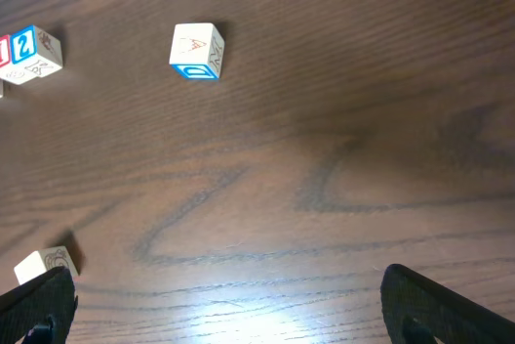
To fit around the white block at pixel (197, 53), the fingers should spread 0.038 meters.
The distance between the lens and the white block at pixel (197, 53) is 0.223 meters.
